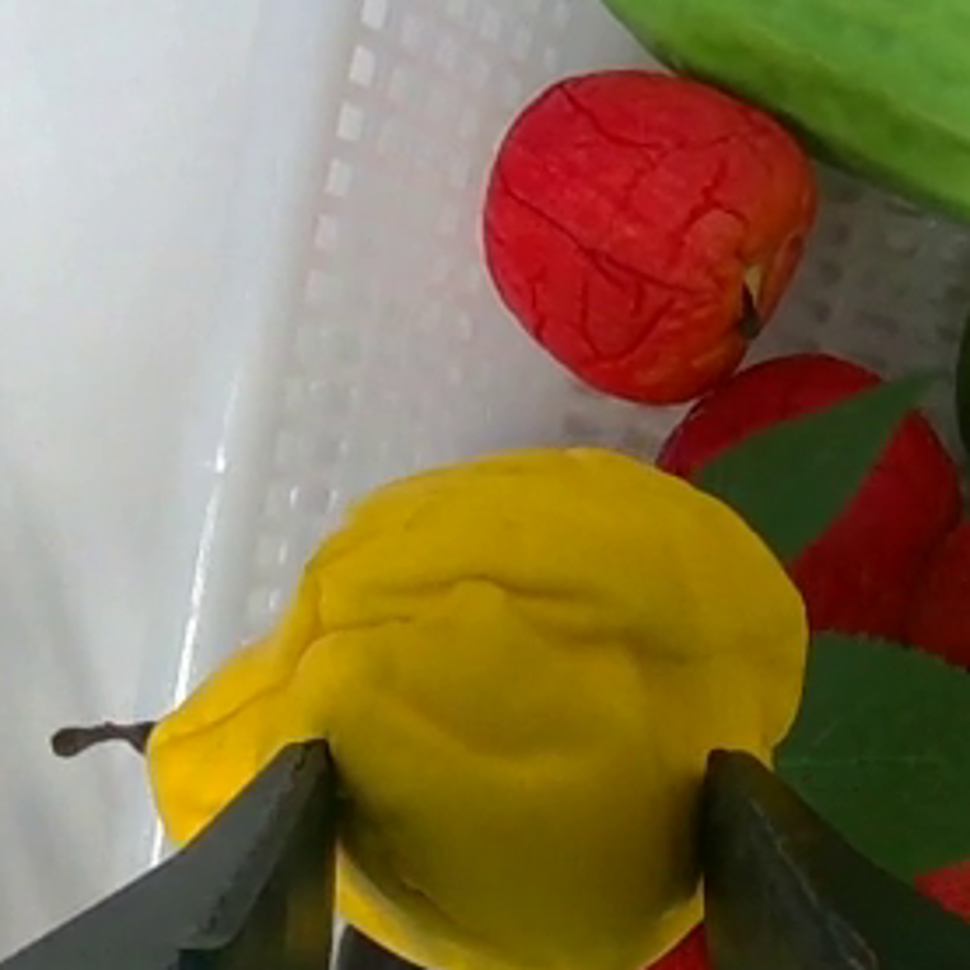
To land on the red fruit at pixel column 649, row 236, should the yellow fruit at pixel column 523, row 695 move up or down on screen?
up

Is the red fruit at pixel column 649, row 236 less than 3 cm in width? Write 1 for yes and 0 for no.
0

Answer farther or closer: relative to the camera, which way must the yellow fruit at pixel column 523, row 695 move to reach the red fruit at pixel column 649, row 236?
farther

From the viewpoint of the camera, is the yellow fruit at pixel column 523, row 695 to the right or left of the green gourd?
left

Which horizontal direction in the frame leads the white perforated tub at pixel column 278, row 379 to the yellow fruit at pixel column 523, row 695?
right

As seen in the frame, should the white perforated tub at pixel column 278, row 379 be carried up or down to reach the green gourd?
up

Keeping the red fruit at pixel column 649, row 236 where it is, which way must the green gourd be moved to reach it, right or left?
left

